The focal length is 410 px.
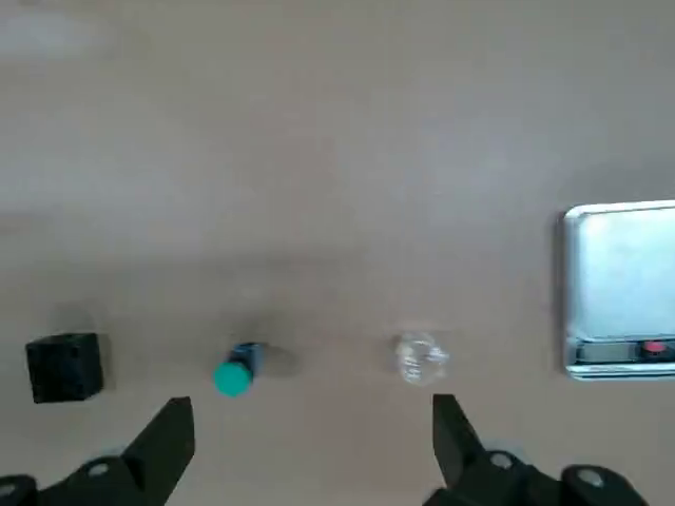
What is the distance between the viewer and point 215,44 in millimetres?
477

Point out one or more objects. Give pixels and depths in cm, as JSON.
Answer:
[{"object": "green button", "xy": [234, 373], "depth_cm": 43.3}, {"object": "measuring cup", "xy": [420, 356], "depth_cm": 49.5}]

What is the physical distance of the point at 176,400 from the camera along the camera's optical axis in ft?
0.445

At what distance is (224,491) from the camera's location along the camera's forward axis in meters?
0.530

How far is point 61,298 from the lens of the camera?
52.1 cm

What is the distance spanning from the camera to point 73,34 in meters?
0.488

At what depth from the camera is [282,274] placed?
49.8 centimetres

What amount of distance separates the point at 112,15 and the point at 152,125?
0.137 m

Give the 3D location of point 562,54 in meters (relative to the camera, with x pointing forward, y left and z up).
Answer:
(0.453, -0.250, 0.225)

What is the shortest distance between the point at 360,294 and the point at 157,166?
0.292 meters

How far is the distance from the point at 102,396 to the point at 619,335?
63.5 centimetres

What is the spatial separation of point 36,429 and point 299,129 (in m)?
0.525

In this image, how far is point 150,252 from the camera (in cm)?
50.7

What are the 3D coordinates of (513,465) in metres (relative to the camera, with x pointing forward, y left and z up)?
(0.093, -0.040, -0.048)

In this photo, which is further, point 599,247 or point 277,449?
point 277,449

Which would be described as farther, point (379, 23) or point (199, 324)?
point (199, 324)

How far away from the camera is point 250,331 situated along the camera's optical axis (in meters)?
0.508

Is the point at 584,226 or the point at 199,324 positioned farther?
the point at 199,324
